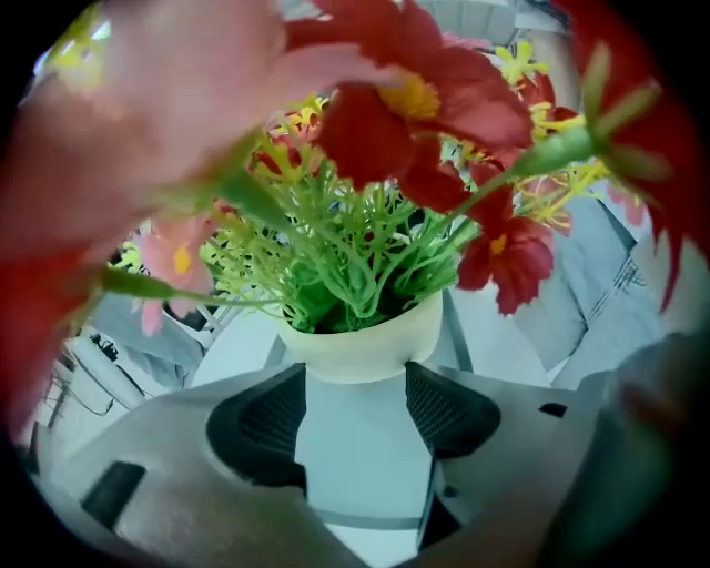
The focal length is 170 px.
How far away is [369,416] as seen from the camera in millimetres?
143

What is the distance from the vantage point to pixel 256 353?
19.7cm

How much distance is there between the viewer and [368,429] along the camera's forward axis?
13.3 centimetres

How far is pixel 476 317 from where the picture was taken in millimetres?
208

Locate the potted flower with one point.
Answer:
(362, 337)

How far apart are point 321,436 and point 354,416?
1.56 inches

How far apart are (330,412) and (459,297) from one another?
23.7 cm

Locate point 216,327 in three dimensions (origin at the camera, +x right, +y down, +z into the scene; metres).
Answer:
(-0.608, 0.199, 0.603)

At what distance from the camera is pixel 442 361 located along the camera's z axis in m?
0.18

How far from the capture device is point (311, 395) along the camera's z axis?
0.16 m

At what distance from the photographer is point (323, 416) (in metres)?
0.14

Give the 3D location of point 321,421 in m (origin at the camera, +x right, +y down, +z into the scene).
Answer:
(-0.035, 0.143, 0.142)

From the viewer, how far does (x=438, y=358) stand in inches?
7.06
